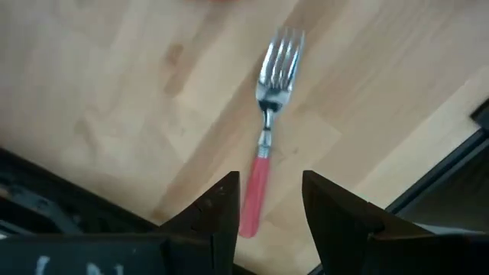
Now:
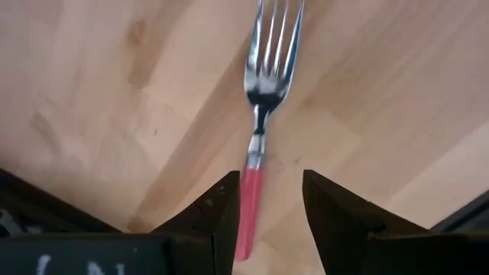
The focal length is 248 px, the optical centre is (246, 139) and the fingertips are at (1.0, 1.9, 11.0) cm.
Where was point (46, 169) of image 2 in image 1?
[84, 168]
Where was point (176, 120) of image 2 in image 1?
[200, 121]
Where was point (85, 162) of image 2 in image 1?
[120, 159]
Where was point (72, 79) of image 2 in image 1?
[115, 91]
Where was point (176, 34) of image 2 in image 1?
[205, 56]
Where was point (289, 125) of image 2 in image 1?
[289, 124]
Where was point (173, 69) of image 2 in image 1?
[201, 82]
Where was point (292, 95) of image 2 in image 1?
[291, 101]
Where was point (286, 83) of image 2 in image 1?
[288, 93]
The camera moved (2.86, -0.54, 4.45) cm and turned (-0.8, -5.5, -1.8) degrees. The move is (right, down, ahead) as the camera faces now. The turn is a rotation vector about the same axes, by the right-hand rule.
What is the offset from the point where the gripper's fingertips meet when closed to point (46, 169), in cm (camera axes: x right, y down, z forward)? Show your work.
Same point in image 1: (84, 168)
Lens distortion: small
With the camera's turn undone = (84, 168) rotated by (0.8, 5.5, 1.8) degrees = (116, 159)
Shift in x = 116 − 46 = 70 px
Pixels from centre = 116 − 246 = -130 px
Depth = (focal length × move right − pixels from centre × move ahead) ÷ shift = (248 × 2.86 − (-130) × 4.45) ÷ 70 = (709.28 − (-578.5)) ÷ 70 = 1287.78 ÷ 70 = 18.4 cm
Right of the camera ≈ -15.0 cm
Down from the camera ≈ 2.3 cm
From the fingertips = (right, down, depth) − fingertips = (-15.0, 2.3, 18.4) − (1.0, 1.9, 11.0) = (-16.0, 0.4, 7.4) cm
Would the fingertips close on that exact spot? no
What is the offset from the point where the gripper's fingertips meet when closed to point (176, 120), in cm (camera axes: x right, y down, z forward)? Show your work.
Same point in image 1: (200, 121)
Lens distortion: small
With the camera's turn undone = (200, 121) rotated by (0.8, 5.5, 1.8) degrees = (225, 117)
Shift in x = 225 − 176 = 49 px
Pixels from centre = 225 − 246 = -21 px
Depth = (focal length × move right − pixels from centre × move ahead) ÷ shift = (248 × 2.86 − (-21) × 4.45) ÷ 49 = (709.28 − (-93.45)) ÷ 49 = 802.73 ÷ 49 = 16.4 cm
Right of the camera = (x − centre x) × depth ÷ focal length = (176 − 246) × 16.4 ÷ 248 = -4.6 cm
Down from the camera = (y − centre y) × depth ÷ focal length = (120 − 139) × 16.4 ÷ 248 = -1.3 cm
From the fingertips = (right, down, depth) − fingertips = (-4.6, -1.3, 16.4) − (1.0, 1.9, 11.0) = (-5.6, -3.2, 5.4) cm
Would the fingertips close on that exact spot? no
